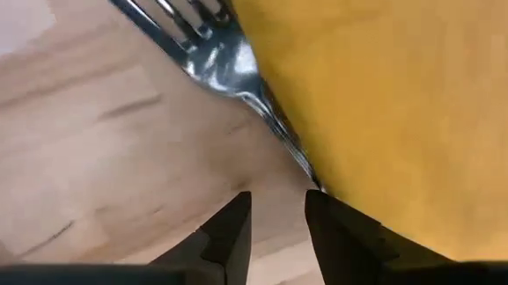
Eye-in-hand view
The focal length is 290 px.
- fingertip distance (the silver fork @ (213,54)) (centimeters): 5.9
